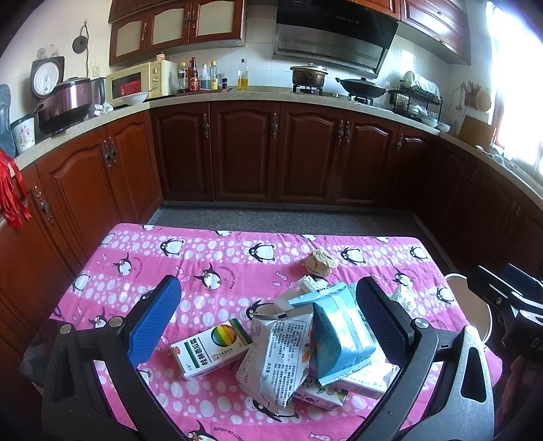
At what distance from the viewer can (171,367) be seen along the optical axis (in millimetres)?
213

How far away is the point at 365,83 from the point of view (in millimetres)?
1059

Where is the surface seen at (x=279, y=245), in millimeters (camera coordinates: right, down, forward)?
(22, 49, 428)

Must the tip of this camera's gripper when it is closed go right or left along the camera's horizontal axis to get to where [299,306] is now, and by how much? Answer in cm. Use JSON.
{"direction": "right", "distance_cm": 3.5}

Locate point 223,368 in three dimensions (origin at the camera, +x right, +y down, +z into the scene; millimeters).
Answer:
(-60, 196, 225)

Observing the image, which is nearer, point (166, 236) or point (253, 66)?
point (166, 236)

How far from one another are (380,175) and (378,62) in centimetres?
99.0

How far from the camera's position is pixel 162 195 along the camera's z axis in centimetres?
135.4

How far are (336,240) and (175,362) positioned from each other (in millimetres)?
394

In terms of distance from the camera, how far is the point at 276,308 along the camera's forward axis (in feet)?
0.963

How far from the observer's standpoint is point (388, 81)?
1.304 metres

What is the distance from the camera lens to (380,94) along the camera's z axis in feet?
3.683

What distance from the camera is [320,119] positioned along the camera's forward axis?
42.71 inches

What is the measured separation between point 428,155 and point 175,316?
5.736 feet

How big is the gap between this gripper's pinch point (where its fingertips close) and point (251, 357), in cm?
14.5

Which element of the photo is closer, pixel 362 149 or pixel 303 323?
pixel 303 323

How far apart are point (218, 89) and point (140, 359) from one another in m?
1.575

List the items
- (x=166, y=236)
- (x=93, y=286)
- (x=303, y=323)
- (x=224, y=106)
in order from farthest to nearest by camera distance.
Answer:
(x=224, y=106) > (x=166, y=236) > (x=93, y=286) > (x=303, y=323)

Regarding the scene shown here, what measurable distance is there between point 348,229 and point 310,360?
1.273 meters

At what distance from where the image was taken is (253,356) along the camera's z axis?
20.3 centimetres

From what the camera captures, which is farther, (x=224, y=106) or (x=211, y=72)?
(x=211, y=72)

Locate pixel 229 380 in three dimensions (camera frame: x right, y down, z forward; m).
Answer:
(-0.051, 0.206, 0.212)

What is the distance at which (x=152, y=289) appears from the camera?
1.042 feet

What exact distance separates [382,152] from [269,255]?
121.4cm

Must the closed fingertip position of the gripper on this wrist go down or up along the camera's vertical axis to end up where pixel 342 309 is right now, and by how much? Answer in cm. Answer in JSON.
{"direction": "down", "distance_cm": 6.6}

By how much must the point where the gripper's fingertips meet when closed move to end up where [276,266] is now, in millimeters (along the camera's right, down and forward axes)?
(15, 48, 254)

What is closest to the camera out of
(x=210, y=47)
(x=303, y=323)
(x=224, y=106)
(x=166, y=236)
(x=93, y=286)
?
(x=303, y=323)
